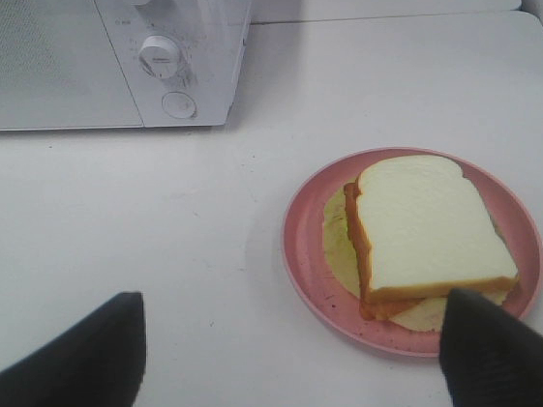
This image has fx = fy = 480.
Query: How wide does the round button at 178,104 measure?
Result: About 1.4 inches across.
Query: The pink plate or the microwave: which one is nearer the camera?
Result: The pink plate sits closer.
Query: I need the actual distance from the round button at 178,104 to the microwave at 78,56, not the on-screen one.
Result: 4.0 inches
